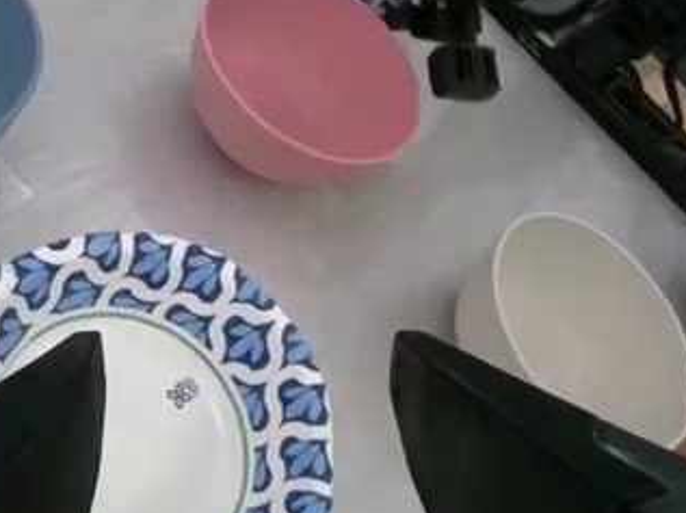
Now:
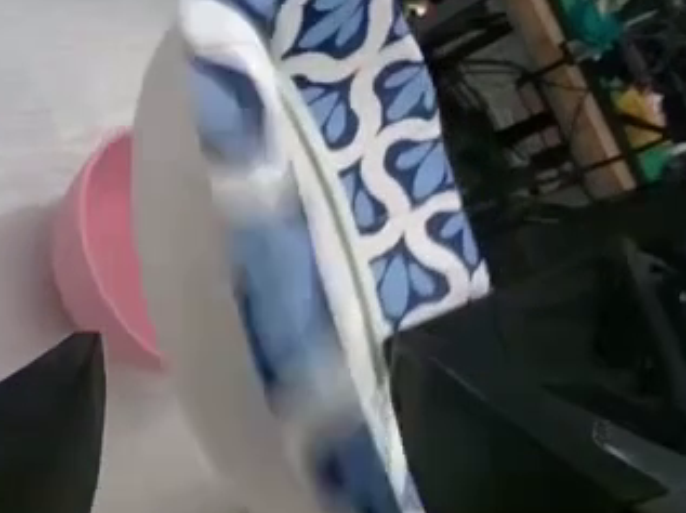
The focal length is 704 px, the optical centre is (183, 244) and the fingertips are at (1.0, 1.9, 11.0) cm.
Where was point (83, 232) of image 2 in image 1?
[216, 67]
